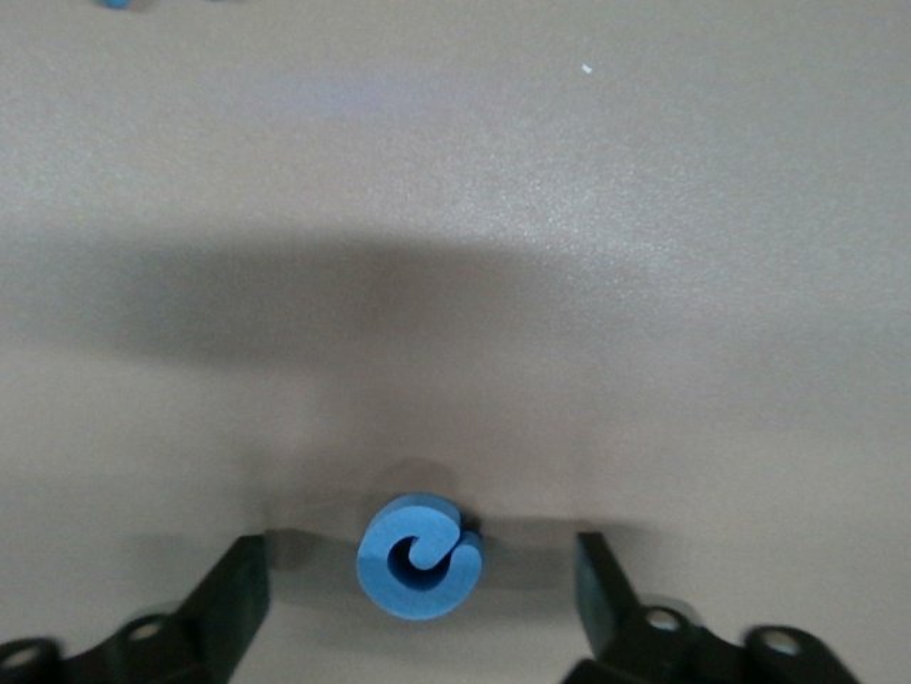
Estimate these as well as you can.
The distance from the fingertips to the blue curled letter at [414, 556] is 2.3 cm.
